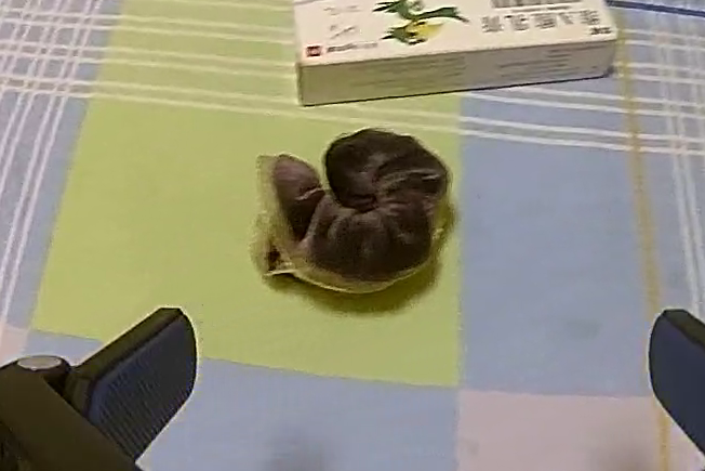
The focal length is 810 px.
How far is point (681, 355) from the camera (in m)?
0.125
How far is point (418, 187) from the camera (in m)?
0.260
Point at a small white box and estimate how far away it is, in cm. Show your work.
Location: (460, 31)
Opposite edges: (296, 49), (611, 18)
Span in pixels = sqrt((611 - 296)**2 + (49 - 18)**2) = 317 px
Real span ~ 12.5 cm
Distance from the camera = focal length * real span / span in pixels = 810 * 12.5 / 317 = 31.9 cm
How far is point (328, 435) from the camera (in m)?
0.243
